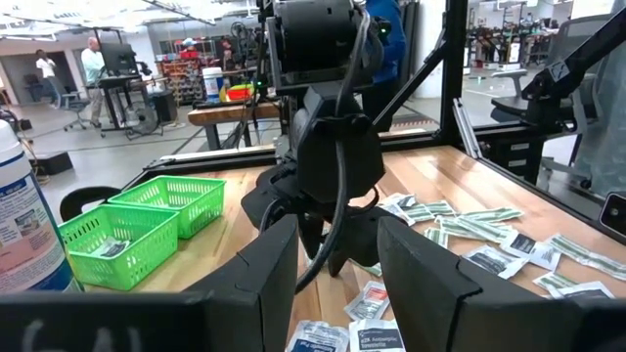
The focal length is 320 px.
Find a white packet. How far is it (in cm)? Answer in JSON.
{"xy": [368, 306], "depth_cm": 32.0}
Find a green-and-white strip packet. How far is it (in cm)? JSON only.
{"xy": [592, 259], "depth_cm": 35.0}
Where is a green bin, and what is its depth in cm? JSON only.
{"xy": [163, 196], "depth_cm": 58.4}
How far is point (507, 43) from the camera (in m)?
4.225
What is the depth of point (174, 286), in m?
0.376
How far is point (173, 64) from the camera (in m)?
4.542
